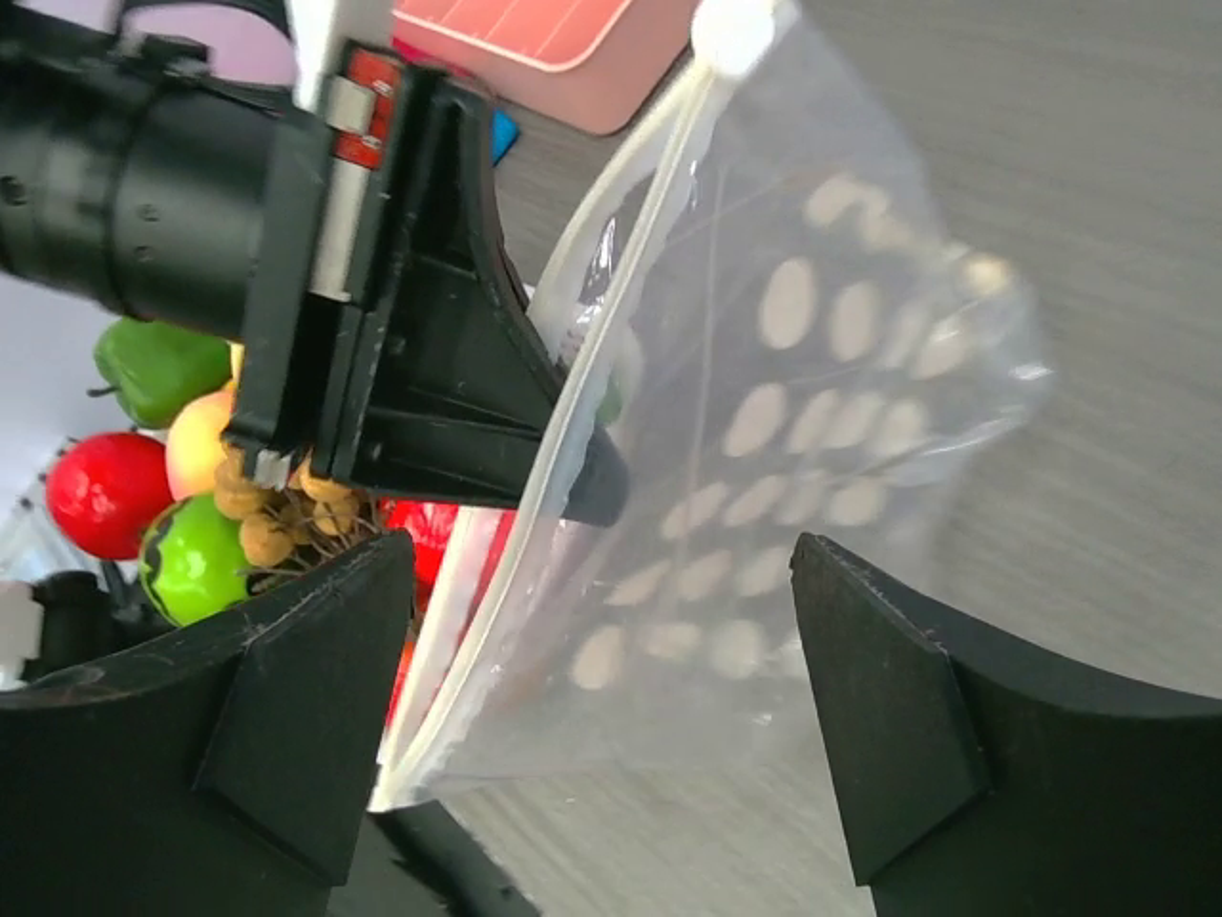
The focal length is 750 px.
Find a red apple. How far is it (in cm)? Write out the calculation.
Position in the image: (107, 488)
Edges: (74, 542), (144, 435)
Apparent span = √((144 − 74)² + (542 − 435)²) = 128 px
Actual span ≈ 7.4 cm
Depth = focal length × actual span ÷ apparent span = 750 × 7.4 ÷ 128 = 43.4 cm
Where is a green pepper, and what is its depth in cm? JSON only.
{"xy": [159, 367], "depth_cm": 46.8}
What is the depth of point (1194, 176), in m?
0.419
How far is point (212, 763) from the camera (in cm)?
7.5
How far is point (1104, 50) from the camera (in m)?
0.463
